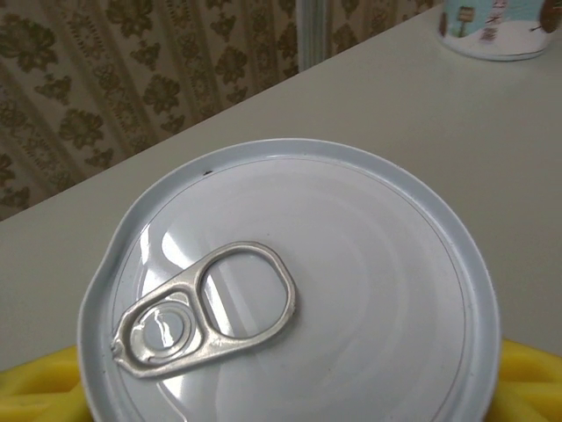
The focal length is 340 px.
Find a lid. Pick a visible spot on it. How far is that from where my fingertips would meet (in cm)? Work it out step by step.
Where the fingertips would meet: at (287, 341), depth ≈ 9.3 cm
Lid: at (327, 294), depth ≈ 6.3 cm
Ahead = object depth - fingertip depth = 6.3 - 9.3 = -3.0 cm
Right of the fingertips ≈ 0.7 cm
Down from the fingertips ≈ -2.0 cm
Straight-line distance = sqrt(ahead^2 + right^2 + down^2) = sqrt((-3.0)^2 + 0.7^2 + (-2.0)^2) = 3.7 cm
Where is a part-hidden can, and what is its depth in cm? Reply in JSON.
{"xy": [493, 30], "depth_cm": 20.9}
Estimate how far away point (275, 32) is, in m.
0.654
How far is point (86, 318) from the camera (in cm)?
6.1
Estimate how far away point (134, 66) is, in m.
0.536
